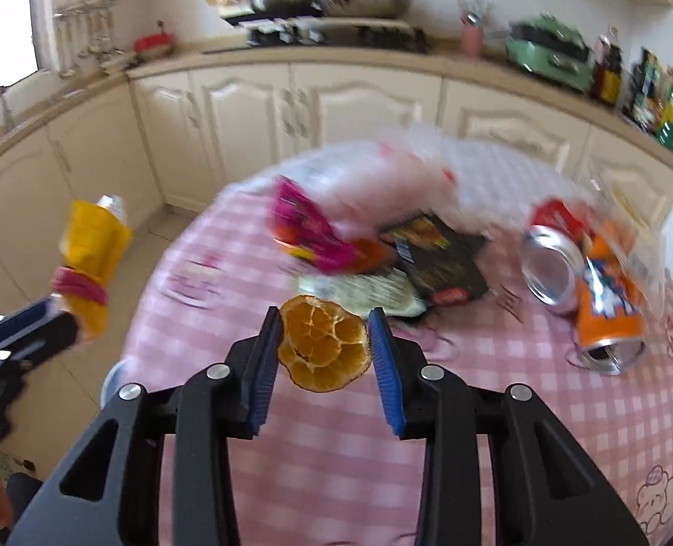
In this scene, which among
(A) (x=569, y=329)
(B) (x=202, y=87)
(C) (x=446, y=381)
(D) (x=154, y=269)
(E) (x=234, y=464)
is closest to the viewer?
(C) (x=446, y=381)

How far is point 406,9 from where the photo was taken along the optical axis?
2.135ft

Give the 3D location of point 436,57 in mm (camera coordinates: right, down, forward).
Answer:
(249, -510, 559)

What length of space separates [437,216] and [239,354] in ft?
0.616

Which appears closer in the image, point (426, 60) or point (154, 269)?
point (426, 60)

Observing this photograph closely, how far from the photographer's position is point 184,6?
1012mm

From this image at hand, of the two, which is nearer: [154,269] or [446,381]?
[446,381]

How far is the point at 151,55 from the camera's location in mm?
1113

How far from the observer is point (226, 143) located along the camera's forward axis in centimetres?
94.2

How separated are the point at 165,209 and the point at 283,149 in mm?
880

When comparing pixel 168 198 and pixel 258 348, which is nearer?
pixel 258 348

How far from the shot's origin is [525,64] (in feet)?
1.807

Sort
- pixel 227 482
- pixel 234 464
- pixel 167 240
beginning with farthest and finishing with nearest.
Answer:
1. pixel 167 240
2. pixel 234 464
3. pixel 227 482

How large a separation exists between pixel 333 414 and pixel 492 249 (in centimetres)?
18.5

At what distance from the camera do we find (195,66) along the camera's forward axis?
738mm

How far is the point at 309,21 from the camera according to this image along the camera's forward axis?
647 mm

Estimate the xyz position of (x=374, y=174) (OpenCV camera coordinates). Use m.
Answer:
(0.027, -0.068, 0.199)

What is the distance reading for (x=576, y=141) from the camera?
0.513m

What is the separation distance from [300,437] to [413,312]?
3.90 inches

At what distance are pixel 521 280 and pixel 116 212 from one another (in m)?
0.292

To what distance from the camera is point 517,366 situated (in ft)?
0.532

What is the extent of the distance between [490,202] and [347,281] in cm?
18.6

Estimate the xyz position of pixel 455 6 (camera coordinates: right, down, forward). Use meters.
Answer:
(0.471, -0.984, 0.731)
